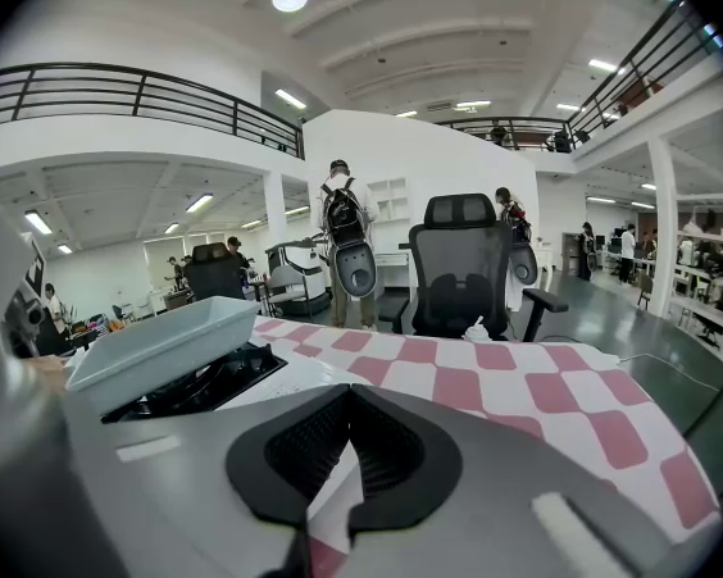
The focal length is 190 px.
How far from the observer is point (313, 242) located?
281.8 centimetres

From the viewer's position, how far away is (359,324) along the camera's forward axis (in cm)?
232.0

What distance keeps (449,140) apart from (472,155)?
0.443m

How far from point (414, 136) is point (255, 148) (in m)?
2.623

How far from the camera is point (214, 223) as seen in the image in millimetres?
4633

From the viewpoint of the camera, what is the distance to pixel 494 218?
0.833 m

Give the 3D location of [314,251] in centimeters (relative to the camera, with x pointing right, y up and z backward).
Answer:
(-71.0, 57.1, -287.1)

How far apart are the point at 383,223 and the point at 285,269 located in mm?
1778

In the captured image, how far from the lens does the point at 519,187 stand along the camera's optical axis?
2348 millimetres

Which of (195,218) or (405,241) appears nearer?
(405,241)

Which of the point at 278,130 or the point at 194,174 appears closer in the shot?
the point at 194,174

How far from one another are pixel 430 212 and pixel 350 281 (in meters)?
0.869

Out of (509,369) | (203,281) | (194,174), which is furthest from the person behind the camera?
(194,174)

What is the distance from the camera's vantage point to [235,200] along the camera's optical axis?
164.27 inches

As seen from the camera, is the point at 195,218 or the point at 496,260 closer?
the point at 496,260

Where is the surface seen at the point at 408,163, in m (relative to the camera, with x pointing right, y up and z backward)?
(0.779, 2.059, -2.839)

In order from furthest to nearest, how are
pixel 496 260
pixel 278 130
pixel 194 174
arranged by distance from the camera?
pixel 278 130
pixel 194 174
pixel 496 260

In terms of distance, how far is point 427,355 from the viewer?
13.26 inches

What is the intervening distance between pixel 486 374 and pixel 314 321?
2451mm

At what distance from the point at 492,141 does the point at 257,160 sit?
5.073 metres

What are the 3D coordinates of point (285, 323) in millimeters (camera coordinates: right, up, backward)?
(-225, -102, -539)

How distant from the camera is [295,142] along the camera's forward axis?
362.2cm

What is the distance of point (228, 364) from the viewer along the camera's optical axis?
0.189 m
